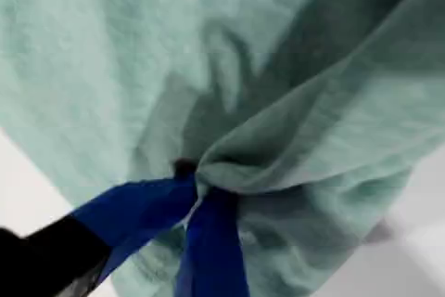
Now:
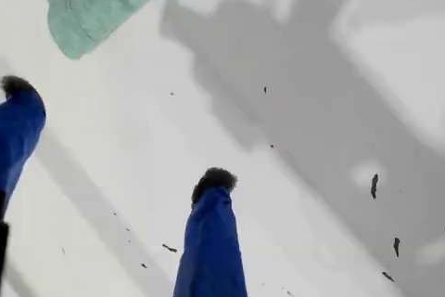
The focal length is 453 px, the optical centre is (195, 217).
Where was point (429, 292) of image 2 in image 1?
out of view
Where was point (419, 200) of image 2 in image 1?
out of view
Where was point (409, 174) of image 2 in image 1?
out of view
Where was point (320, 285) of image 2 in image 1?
out of view
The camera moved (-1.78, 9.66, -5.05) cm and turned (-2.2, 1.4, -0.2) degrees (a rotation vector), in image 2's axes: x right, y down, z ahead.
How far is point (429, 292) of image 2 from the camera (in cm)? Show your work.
Same point in image 1: out of view, so can't triangulate
Depth by eye ~ 19.6 cm
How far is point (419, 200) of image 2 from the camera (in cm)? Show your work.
Same point in image 1: out of view, so can't triangulate
Depth by eye ~ 17.7 cm
